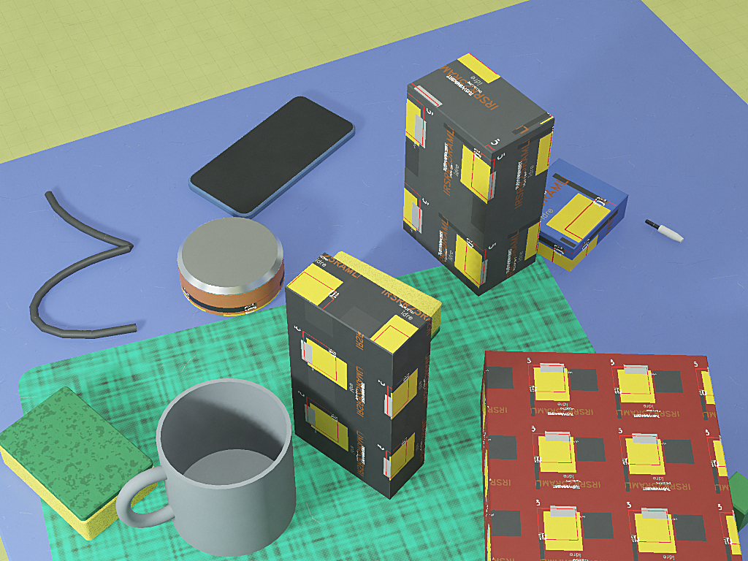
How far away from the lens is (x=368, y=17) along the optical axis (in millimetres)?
2642

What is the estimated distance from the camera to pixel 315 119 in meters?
1.234

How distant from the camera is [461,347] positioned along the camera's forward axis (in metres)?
1.068

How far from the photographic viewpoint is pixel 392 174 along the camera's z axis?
1.198 metres

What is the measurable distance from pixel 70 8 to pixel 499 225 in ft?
5.951

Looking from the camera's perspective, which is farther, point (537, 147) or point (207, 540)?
point (537, 147)

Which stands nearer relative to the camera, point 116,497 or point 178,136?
point 116,497

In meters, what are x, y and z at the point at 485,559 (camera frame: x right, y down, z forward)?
(0.077, 0.193, 0.939)

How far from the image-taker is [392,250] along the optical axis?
113.7 centimetres

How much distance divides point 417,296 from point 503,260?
8.4 centimetres

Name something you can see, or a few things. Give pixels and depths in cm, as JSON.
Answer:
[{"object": "box", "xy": [475, 172], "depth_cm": 101.4}]

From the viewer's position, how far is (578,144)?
1.225m

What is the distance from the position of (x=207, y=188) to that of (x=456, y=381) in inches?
11.44

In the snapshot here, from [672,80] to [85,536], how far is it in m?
0.696

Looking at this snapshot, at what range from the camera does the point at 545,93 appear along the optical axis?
1271mm

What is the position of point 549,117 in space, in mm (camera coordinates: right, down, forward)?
(131, -121, 1009)

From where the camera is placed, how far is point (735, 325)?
108.4 centimetres

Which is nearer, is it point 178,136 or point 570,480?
point 570,480
